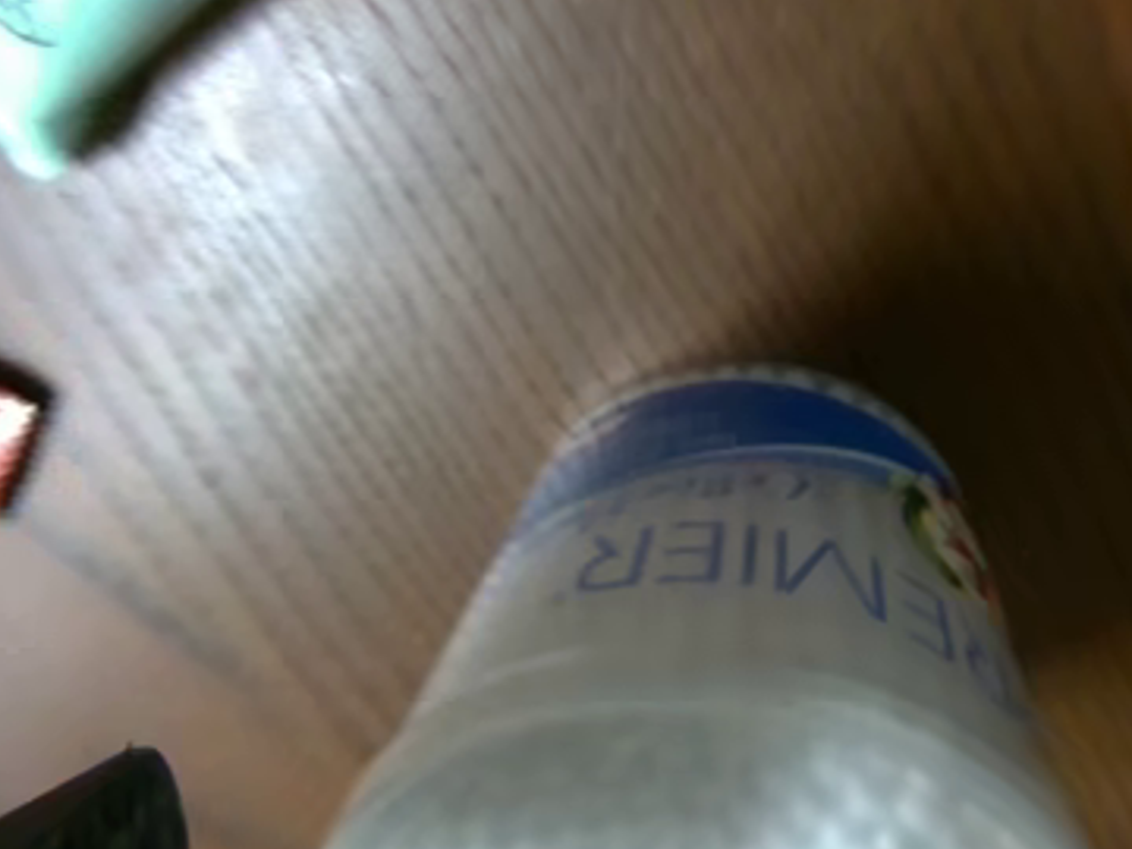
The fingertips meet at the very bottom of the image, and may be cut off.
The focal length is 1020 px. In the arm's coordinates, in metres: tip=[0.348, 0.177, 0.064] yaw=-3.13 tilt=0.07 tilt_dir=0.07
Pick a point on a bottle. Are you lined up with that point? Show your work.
Bottle: at (715, 746)
Where the gripper would land: (673, 832)
Error right in the image ≈ 0.004 m
Error up in the image ≈ 0.017 m
Image right, in the arm's axes = (cos(yaw), sin(yaw)) = (cos(-3.13), sin(-3.13)) = (-1.000, -0.012)
Image up, in the arm's axes = (-sin(yaw), cos(yaw)) = (0.012, -1.000)
Move = error right × image right + error up × image up = 0.004 × (-1.000, -0.012) + 0.017 × (0.012, -1.000) = (-0.004, -0.017) m
Goal = tip + move = (0.348, 0.177) + (-0.004, -0.017) = (0.344, 0.160) m
Distance to move = √((-0.004)² + (-0.017)²) = 0.017 m
Lined up (within 0.02 m)? 0.017 < 0.02, so yes
